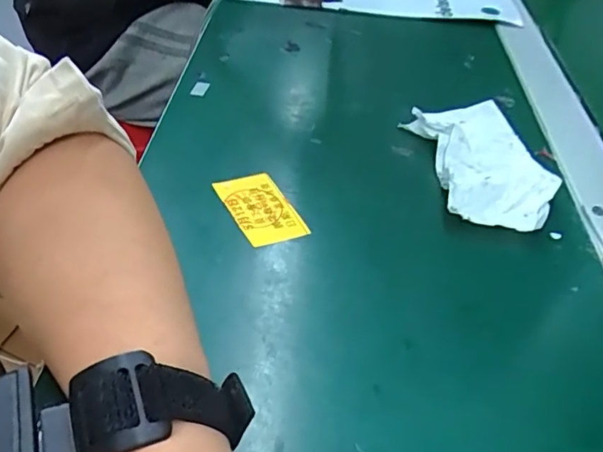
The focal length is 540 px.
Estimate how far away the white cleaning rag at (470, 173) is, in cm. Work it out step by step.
Endpoints: (416, 107), (524, 232)
Physical size: about 11.4 cm
Size in pixels = sqrt((524 - 416)^2 + (232 - 107)^2) = 165 px
Depth = focal length * physical size / size in pixels = 540 * 11.4 / 165 = 37.3 cm
